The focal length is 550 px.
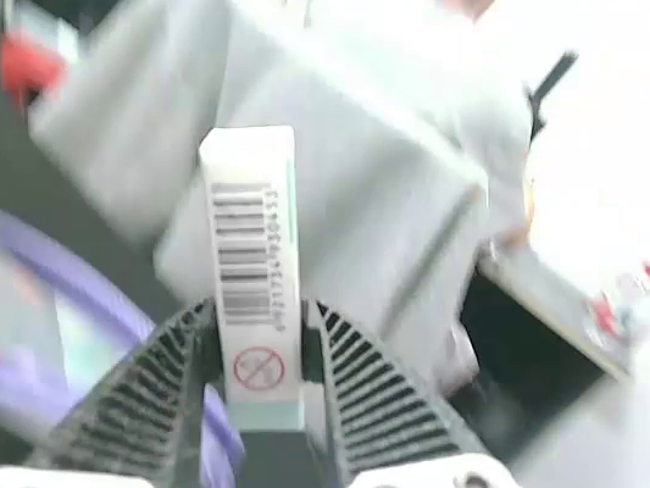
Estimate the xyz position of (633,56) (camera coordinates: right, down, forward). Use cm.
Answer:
(92.6, -56.4, 168.8)

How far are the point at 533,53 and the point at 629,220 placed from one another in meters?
0.682

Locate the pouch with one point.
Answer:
[26, 312]

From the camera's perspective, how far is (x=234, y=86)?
0.591m

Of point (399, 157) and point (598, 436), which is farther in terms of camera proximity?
point (598, 436)

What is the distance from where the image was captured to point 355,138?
0.553 metres

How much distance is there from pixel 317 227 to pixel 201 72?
0.214 meters

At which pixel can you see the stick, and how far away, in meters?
(246, 300), 0.122 meters

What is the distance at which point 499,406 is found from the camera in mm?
1478

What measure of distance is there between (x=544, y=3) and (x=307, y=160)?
1.701 metres

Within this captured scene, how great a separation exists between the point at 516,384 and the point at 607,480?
1.018ft

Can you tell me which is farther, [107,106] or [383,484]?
[107,106]

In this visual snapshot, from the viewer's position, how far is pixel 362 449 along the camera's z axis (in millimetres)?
88

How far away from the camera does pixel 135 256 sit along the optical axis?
51.7 cm

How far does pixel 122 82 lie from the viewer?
1.976 ft

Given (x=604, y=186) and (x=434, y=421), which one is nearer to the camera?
(x=434, y=421)

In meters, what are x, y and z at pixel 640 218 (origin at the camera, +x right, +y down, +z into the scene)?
(0.861, -0.070, 1.557)

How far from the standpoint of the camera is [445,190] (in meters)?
0.549

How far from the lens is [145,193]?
0.627m
